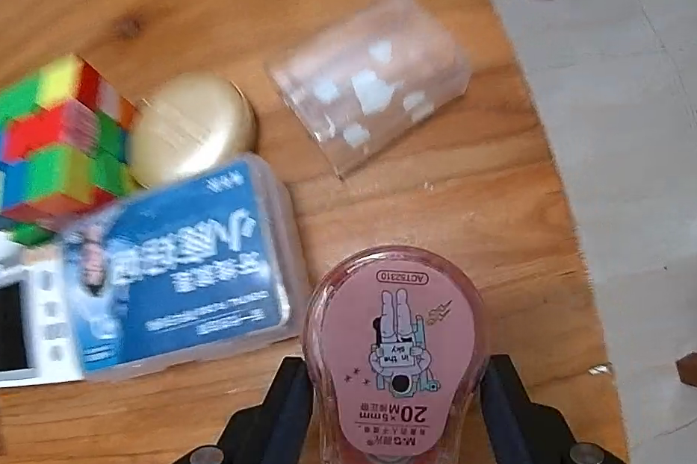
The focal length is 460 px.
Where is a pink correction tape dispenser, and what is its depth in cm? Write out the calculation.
Location: (395, 357)
Opposite edges: (316, 403), (480, 377)
Size in the image = √((480 - 316)² + (403 - 377)²) = 166 px
Physical size ≈ 4.1 cm
Distance = focal length × physical size / size in the image = 460 × 4.1 / 166 = 11.4 cm
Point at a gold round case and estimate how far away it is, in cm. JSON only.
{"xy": [193, 124], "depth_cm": 15.6}
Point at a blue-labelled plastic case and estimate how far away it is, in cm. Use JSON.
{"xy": [189, 267], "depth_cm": 13.0}
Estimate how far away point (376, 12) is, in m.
0.154
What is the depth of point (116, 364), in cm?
12.6
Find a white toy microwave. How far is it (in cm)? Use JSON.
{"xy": [10, 327], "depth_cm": 13.8}
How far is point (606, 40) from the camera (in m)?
0.877
